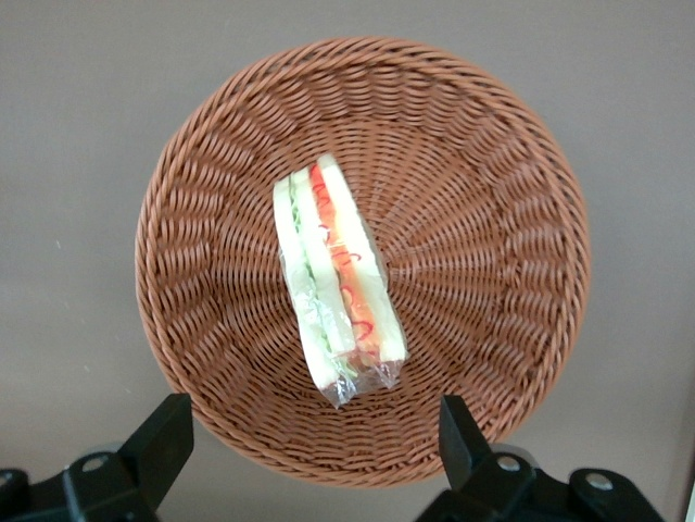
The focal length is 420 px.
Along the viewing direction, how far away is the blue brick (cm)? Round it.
blue brick not found
Depth reading at the point at (646,281) (cm)? Round it.
about 33 cm
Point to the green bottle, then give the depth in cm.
not in view
Give a pixel on the sandwich, and its distance along the optical axis in cm.
(336,288), 22 cm
At which pixel can you see the basket, and how far away, in cm?
(489,162), 29 cm
